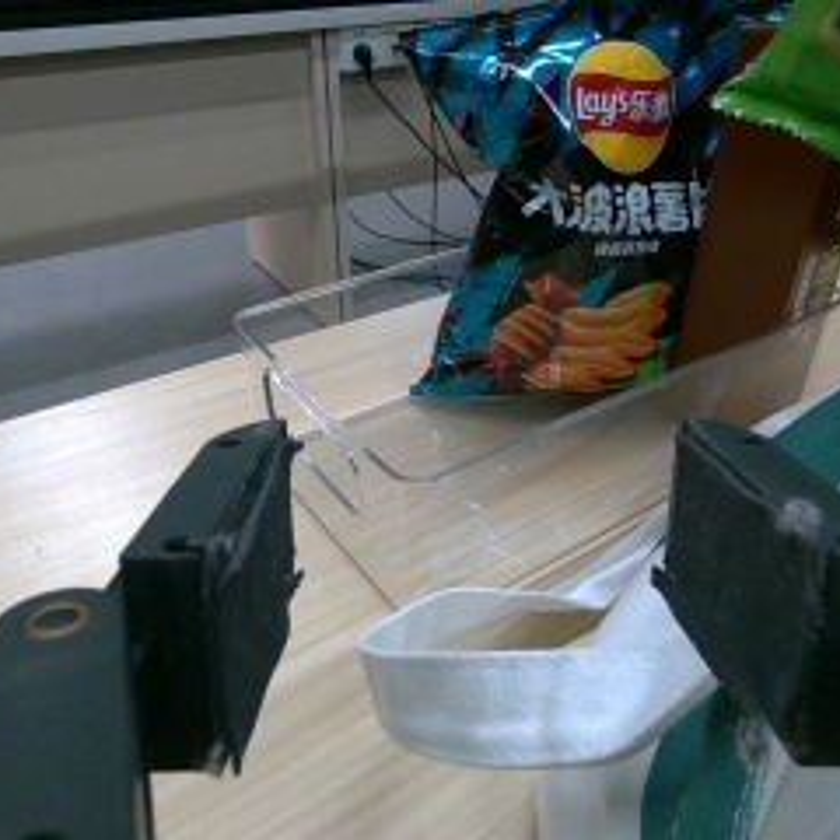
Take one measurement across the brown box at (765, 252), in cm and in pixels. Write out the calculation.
Actual size ≈ 6.3 cm
Endpoints: (703, 239), (839, 268)
Apparent size = √((839 - 703)² + (268 - 239)²) = 139 px
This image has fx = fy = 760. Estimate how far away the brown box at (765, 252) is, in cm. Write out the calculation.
Depth = focal length · actual size / apparent size = 760 · 6.3 / 139 = 34.4 cm
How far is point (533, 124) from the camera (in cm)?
32.5
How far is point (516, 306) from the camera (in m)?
0.369
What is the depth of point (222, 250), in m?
2.270
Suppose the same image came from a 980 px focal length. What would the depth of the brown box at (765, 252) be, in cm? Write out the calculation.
Depth = focal length · actual size / apparent size = 980 · 6.3 / 139 = 44.4 cm
